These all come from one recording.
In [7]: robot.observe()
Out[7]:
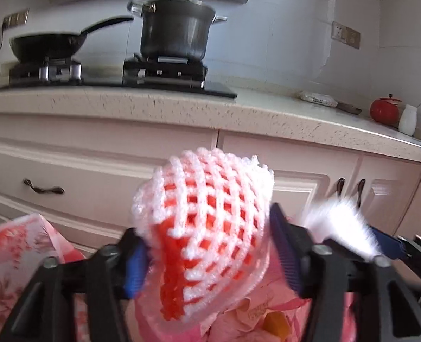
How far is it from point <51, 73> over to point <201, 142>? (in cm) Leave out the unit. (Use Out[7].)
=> 40.8
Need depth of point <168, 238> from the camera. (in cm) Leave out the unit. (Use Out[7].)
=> 9.9
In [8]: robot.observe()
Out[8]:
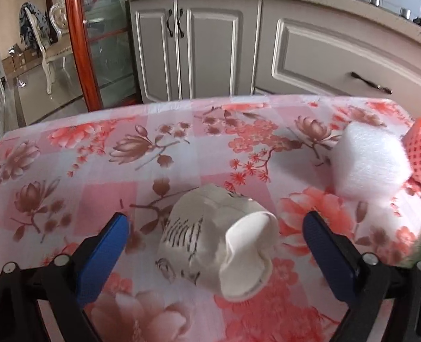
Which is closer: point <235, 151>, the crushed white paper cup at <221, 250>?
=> crushed white paper cup at <221, 250>
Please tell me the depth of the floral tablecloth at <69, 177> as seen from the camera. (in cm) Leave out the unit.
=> 19.7
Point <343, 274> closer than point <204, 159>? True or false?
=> true
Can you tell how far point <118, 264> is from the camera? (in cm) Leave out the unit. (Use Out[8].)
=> 13.9
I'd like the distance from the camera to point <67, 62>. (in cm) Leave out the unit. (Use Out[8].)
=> 215.5
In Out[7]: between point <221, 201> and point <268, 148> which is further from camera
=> point <268, 148>
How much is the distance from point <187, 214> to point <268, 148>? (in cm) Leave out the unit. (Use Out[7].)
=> 28.2
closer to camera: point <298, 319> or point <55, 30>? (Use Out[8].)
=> point <298, 319>
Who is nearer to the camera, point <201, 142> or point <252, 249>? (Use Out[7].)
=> point <252, 249>
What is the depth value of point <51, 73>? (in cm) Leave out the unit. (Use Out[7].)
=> 37.5
